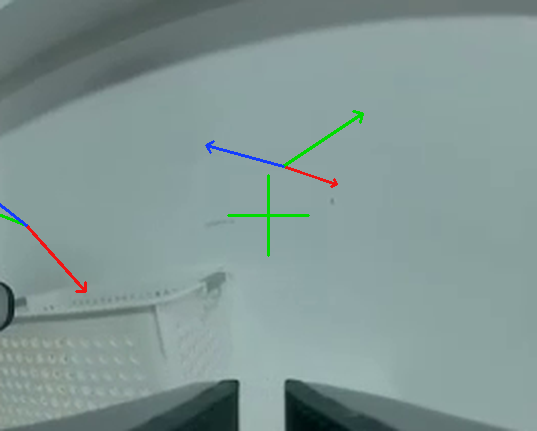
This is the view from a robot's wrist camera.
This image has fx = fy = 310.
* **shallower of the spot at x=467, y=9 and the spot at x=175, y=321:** spot at x=175, y=321
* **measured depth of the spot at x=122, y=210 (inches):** 18.9
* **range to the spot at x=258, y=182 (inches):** 17.9
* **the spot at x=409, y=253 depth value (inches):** 16.4
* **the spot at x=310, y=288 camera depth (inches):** 17.0
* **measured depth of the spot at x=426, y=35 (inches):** 17.1
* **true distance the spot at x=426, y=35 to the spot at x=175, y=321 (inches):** 21.4
